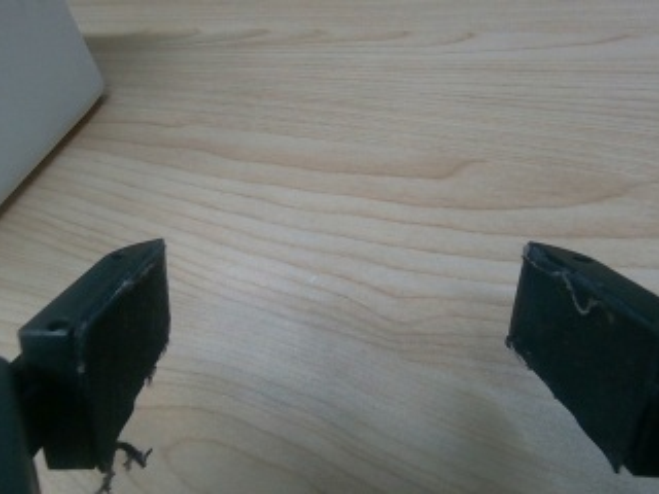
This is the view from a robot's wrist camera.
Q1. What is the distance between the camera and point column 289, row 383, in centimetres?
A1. It's 12.5 cm away.

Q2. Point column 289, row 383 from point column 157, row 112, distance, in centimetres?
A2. 16.5 cm

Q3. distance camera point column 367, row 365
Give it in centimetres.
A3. Estimated at 12.6 cm.

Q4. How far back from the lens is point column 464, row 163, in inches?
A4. Roughly 6.8 in.

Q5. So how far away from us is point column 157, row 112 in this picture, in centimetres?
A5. 22.3 cm from the camera.

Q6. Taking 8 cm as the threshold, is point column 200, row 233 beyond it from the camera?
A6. yes

